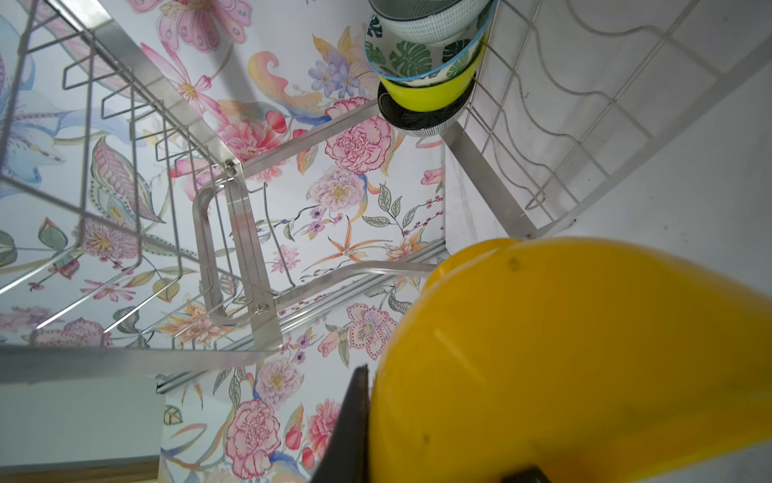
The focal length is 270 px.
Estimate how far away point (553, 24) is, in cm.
18.6
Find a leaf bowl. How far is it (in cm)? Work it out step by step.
Pixel: (411, 64)
Opposite edges: (366, 54), (482, 40)
Apparent size = √((482 - 366)² + (54 - 40)²) = 117 px
Actual size ≈ 10.9 cm
Depth = focal length × actual size / apparent size = 270 × 10.9 / 117 = 25.2 cm
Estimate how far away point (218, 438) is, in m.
0.717
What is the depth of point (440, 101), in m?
0.276
